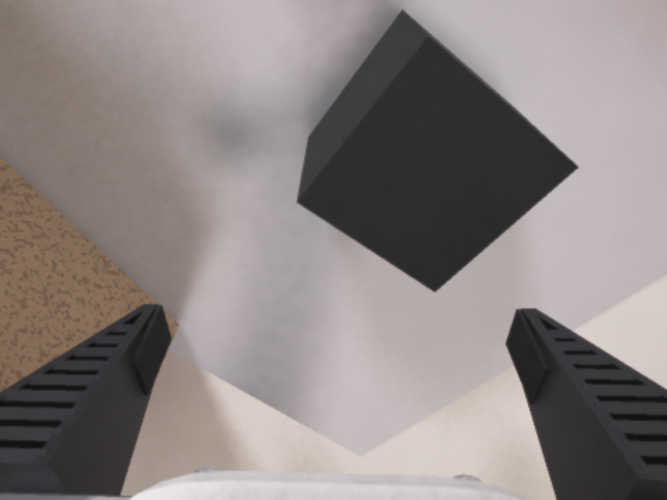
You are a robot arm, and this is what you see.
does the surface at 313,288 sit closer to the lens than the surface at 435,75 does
no

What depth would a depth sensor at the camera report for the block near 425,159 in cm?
around 10.1 cm

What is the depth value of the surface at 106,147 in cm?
around 14.7 cm

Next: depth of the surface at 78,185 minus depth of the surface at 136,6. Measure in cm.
around 3.1 cm

